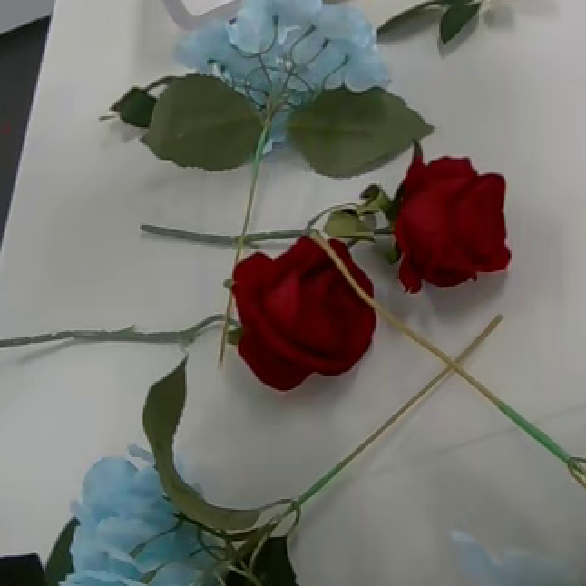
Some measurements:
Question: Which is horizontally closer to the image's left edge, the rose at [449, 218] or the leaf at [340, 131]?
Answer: the leaf

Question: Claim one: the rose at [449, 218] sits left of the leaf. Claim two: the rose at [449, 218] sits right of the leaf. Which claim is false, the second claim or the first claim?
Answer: the first claim

